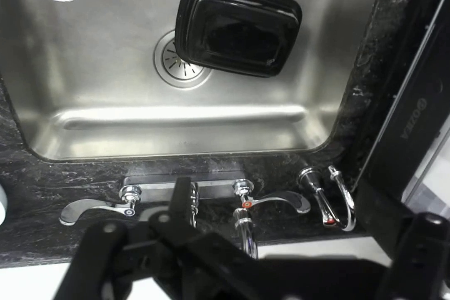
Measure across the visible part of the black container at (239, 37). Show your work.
Real span ≈ 20.7 cm
Opposite edges: (173, 38), (296, 38)
Apparent span = 296 − 173 = 123 px
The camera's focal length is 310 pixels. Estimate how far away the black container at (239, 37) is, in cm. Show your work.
Depth = focal length × real span ÷ apparent span = 310 × 20.7 ÷ 123 = 52.2 cm
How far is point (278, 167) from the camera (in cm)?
62.1
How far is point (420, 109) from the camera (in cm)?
43.0
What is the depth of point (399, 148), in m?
0.470
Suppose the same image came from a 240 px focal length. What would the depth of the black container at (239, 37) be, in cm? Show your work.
Depth = focal length × real span ÷ apparent span = 240 × 20.7 ÷ 123 = 40.4 cm
